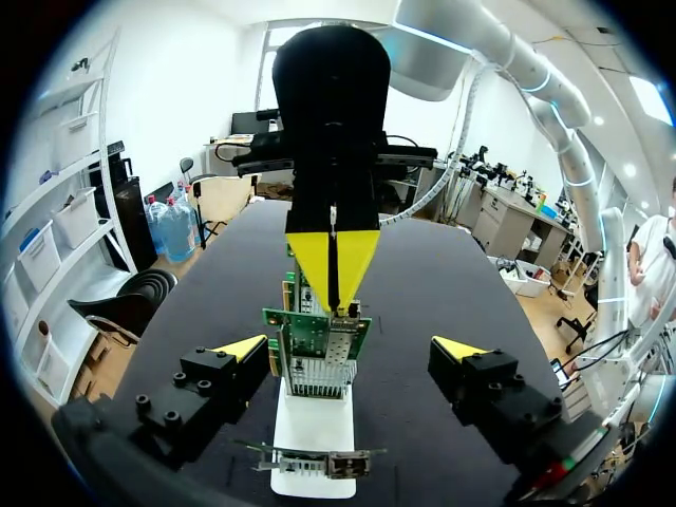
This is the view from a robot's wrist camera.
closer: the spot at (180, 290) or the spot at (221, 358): The spot at (221, 358)
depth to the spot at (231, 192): 1.204 m
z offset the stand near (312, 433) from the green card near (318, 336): 0.032 m
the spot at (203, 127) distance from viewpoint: 1.895 m
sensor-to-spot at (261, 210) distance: 0.561 m
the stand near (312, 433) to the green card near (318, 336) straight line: 0.129 m
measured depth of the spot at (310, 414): 0.184 m
